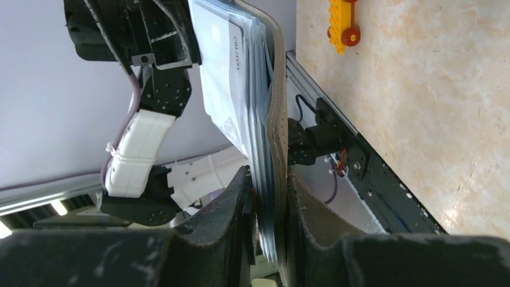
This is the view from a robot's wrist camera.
> Robot, is the grey holder near (279, 80) under 100mm from your finger tips? (Y/N)
Y
